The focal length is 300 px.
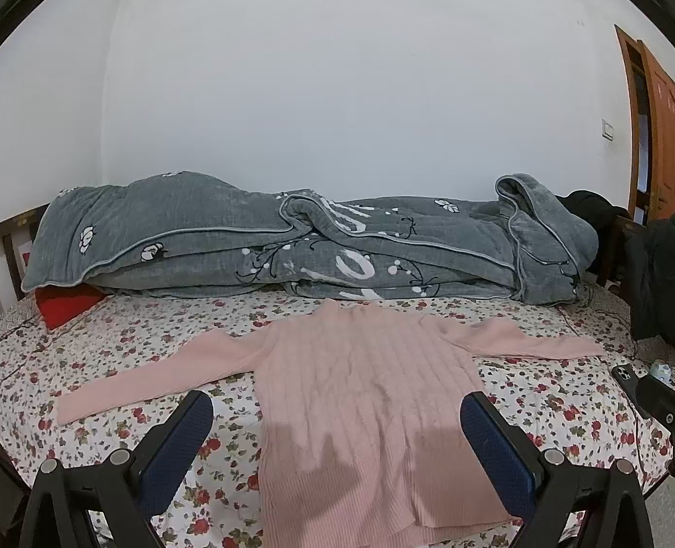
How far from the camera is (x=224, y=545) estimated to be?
0.665 ft

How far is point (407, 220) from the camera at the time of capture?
817 millimetres

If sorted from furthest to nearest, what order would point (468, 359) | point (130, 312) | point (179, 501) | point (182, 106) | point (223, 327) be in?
point (182, 106)
point (130, 312)
point (223, 327)
point (468, 359)
point (179, 501)

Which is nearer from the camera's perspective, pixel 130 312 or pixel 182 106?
pixel 130 312

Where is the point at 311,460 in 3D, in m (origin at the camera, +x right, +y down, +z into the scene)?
(-0.031, 0.215, 0.296)

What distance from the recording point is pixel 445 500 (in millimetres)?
244

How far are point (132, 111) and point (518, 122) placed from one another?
1.505 metres

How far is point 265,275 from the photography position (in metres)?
0.713

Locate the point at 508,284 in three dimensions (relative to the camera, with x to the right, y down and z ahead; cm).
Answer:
(47.0, 1.8, 72.3)

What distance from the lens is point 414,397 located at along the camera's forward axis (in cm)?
38.6

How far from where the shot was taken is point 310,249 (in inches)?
27.82

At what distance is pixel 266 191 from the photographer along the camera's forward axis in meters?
0.986

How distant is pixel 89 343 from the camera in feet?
1.625

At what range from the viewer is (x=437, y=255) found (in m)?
0.709

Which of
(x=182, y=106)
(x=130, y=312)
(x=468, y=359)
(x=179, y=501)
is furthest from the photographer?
(x=182, y=106)

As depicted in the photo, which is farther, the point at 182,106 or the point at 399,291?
the point at 182,106

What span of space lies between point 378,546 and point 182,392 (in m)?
0.355

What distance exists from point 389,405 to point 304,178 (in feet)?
2.655

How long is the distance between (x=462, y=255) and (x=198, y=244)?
648 mm

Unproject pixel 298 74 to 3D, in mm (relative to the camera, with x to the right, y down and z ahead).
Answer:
(-130, -695, 854)

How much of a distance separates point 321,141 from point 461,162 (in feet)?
1.624

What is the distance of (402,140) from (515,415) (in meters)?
0.895

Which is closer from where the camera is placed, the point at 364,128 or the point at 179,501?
the point at 179,501
